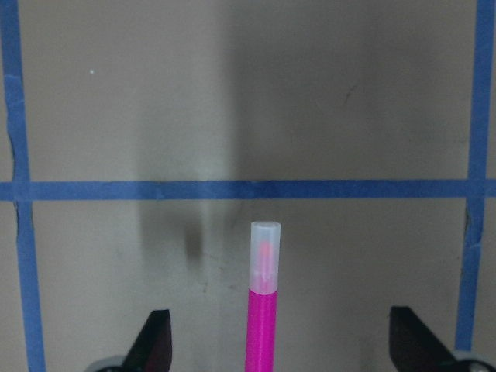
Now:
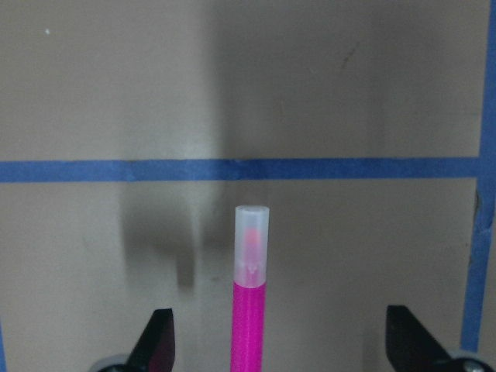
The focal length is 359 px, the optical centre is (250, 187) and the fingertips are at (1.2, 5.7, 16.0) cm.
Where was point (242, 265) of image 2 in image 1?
[257, 274]
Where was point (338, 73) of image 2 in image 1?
[341, 106]
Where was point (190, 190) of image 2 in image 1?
[211, 207]
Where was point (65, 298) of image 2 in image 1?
[99, 303]
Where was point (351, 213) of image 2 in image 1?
[354, 229]
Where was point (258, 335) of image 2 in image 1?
[270, 338]
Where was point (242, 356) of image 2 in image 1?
[255, 358]
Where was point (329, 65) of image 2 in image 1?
[333, 100]
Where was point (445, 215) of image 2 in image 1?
[438, 231]
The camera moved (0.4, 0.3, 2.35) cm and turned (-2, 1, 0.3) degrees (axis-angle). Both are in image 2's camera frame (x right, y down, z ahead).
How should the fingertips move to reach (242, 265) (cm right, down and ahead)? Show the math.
In image 1: (257, 274)
Lens distortion: small
With the camera's turn undone = (257, 274) rotated by (2, -1, -0.3) degrees = (251, 261)
Disparity in x = 251 - 242 = 9 px, too small to triangulate
Depth ≈ 17.0 cm
Right of the camera = (x - centre x) · depth / focal length = (242 - 250) · 17.0 / 359 = -0.4 cm
Down from the camera = (y - centre y) · depth / focal length = (265 - 187) · 17.0 / 359 = 3.7 cm
Offset = (right, down, depth) - fingertips = (-0.4, 3.7, 17.0) - (1.2, 5.7, 16.0) = (-1.6, -2.0, 1.0) cm
If I closed now, would that point be between the fingertips? no
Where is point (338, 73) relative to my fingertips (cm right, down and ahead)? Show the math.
In image 1: (341, 106)
Lens distortion: small
With the camera's turn undone = (341, 106) rotated by (2, -1, -0.3) degrees = (335, 93)
Disparity in y = 93 - 73 = 20 px
Pixels from centre = 93 - 187 = -94 px
Depth = (focal length · move down - pixels from centre · move ahead) / disparity = (359 · 0.3 - (-94) · 2.35) / 20 = (107.7 - (-220.9)) / 20 = 328.6 / 20 = 16.4 cm
Right of the camera = (x - centre x) · depth / focal length = (338 - 250) · 16.4 / 359 = 4.0 cm
Down from the camera = (y - centre y) · depth / focal length = (73 - 187) · 16.4 / 359 = -5.2 cm
Offset = (right, down, depth) - fingertips = (4.0, -5.2, 16.4) - (1.2, 5.7, 16.0) = (2.8, -10.9, 0.4) cm
If I closed now, would that point be between the fingertips? no
